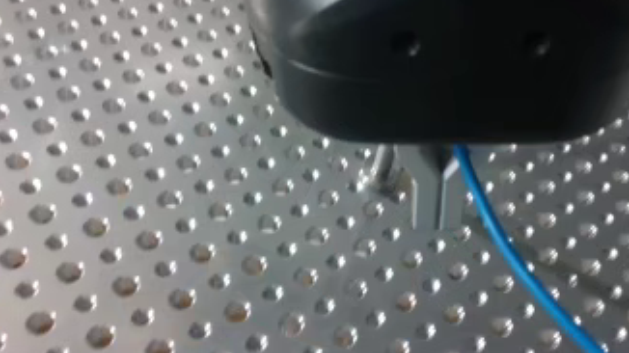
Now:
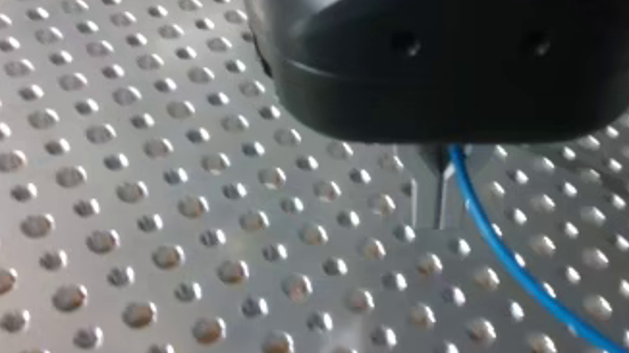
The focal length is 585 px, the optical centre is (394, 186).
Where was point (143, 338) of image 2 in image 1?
out of view
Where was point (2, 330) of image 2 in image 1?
out of view
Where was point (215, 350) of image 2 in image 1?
out of view
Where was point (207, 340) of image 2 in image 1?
out of view
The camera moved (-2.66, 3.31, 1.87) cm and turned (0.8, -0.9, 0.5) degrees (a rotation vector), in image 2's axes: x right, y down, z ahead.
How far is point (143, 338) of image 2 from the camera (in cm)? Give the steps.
In image 1: out of view, so can't triangulate
Depth ≈ 16.5 cm
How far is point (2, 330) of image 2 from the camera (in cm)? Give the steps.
In image 1: out of view, so can't triangulate
Depth ≈ 15.9 cm
